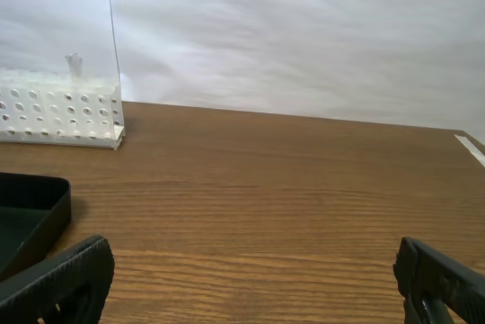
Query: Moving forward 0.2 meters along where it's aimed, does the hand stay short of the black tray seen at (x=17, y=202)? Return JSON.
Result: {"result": false}
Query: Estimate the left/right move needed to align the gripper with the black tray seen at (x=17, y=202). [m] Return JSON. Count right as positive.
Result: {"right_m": -0.272}
